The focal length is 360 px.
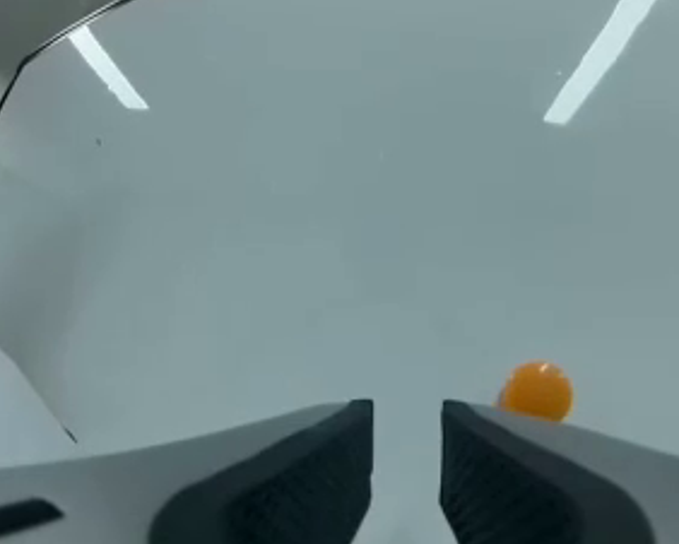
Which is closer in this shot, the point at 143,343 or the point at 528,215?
the point at 528,215

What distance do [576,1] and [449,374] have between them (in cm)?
27.1

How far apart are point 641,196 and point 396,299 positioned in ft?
0.466

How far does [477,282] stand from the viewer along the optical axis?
0.554 ft

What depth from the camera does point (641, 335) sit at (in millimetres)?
136

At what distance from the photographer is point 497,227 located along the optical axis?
17.1 centimetres

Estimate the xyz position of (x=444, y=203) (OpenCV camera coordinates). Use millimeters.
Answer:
(55, -36, 184)

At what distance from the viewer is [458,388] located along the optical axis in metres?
0.162

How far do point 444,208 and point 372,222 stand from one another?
40 mm

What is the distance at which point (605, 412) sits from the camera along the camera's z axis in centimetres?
13.5

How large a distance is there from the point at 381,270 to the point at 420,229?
29 mm

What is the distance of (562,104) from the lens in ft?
0.566

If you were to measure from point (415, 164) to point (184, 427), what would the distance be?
20.5 centimetres

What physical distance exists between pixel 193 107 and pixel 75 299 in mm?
182

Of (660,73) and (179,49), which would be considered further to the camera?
(179,49)

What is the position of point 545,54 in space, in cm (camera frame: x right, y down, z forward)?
(13.0, -13.9, 18.3)

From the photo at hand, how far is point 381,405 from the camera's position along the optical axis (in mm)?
173

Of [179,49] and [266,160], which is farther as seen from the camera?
[179,49]

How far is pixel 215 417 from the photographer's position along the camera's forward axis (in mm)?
203

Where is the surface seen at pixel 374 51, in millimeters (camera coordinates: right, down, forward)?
(21, -156, 229)

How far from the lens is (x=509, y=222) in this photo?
6.67 inches

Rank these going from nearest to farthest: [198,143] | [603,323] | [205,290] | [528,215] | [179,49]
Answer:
1. [603,323]
2. [528,215]
3. [205,290]
4. [198,143]
5. [179,49]

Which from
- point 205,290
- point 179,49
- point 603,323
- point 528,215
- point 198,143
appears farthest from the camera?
point 179,49
